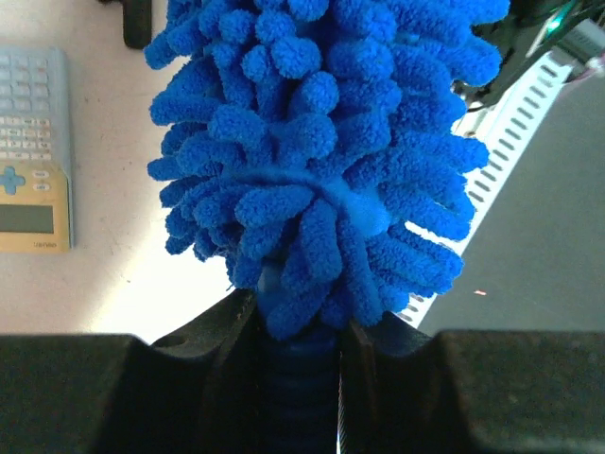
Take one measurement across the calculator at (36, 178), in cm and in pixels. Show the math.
Actual span ≈ 15.7 cm
Opposite edges: (36, 48), (36, 252)
Span in pixels = 252 - 48 = 204 px
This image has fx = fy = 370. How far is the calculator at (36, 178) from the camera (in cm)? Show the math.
Distance = focal length × actual span / span in pixels = 370 × 15.7 / 204 = 28.5 cm
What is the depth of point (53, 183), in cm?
29.2
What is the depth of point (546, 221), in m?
0.358
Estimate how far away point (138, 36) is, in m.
0.293
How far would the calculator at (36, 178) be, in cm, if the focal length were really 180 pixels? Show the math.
Distance = focal length × actual span / span in pixels = 180 × 15.7 / 204 = 13.9 cm
